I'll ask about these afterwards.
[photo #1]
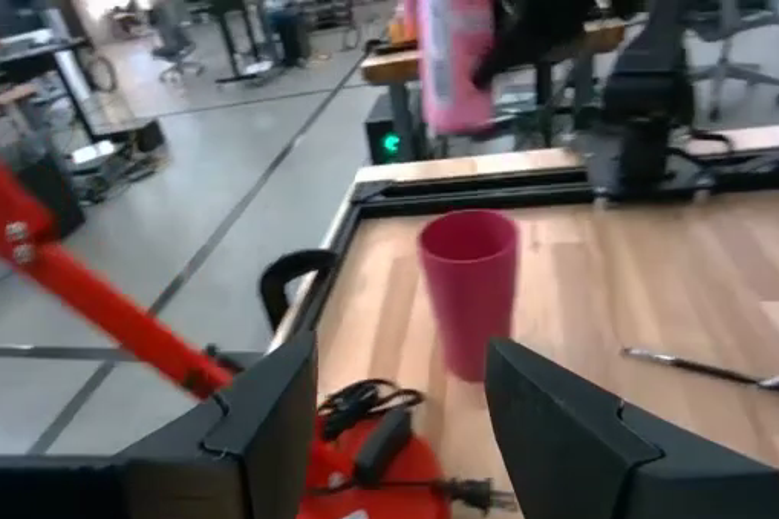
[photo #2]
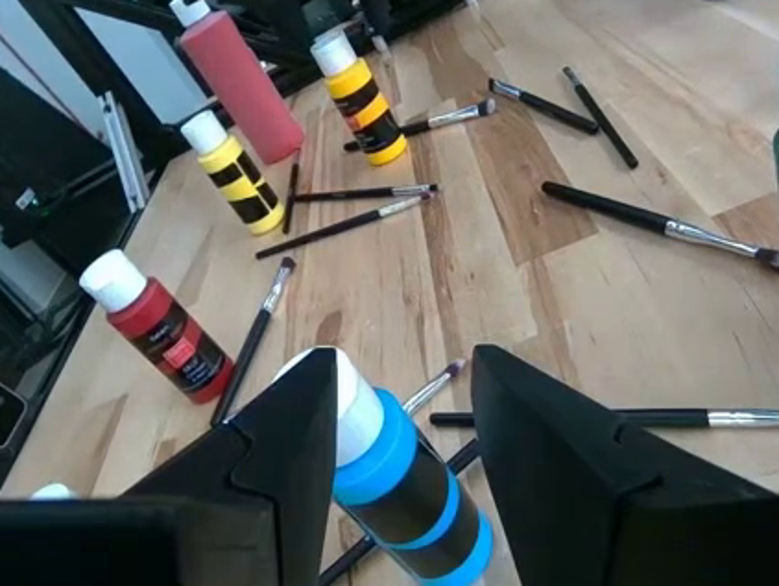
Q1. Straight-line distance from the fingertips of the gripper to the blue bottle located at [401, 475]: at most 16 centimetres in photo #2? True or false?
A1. true

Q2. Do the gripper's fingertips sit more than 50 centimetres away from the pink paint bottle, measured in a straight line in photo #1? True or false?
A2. false

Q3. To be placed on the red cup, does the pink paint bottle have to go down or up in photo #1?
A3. down

